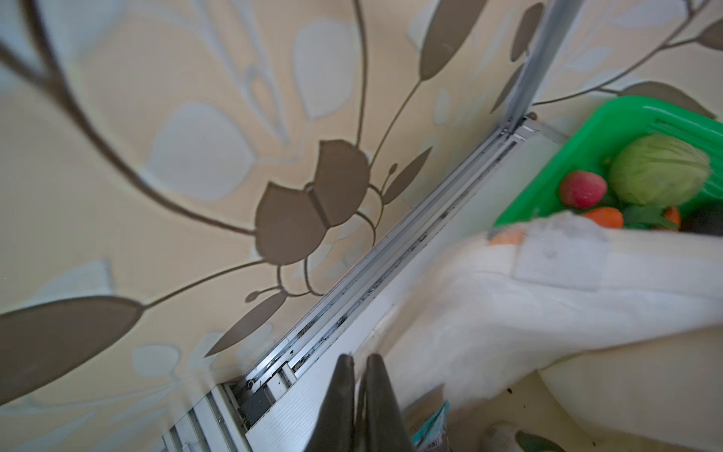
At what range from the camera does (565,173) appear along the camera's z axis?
0.393m

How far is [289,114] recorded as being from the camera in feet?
0.587

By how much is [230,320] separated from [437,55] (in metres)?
0.351

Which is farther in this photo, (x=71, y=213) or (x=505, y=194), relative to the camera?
(x=505, y=194)

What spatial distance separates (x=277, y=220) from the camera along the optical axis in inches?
9.44

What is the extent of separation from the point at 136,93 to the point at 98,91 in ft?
0.041

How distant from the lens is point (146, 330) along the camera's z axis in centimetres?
21.0

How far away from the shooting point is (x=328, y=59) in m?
0.175

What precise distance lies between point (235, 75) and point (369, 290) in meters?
0.350

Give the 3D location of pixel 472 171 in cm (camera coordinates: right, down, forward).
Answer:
(22.2, -10.1, 50.1)

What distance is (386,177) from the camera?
0.342 m

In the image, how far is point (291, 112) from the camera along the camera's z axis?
18.0 centimetres

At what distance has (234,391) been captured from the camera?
1.312ft

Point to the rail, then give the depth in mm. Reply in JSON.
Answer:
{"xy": [352, 297], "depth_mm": 423}

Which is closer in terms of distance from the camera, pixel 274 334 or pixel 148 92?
pixel 148 92

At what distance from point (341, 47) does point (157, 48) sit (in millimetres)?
108

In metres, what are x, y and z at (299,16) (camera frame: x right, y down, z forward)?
(-0.035, -0.113, 0.145)

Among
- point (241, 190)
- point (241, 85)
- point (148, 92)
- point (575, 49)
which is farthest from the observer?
point (575, 49)
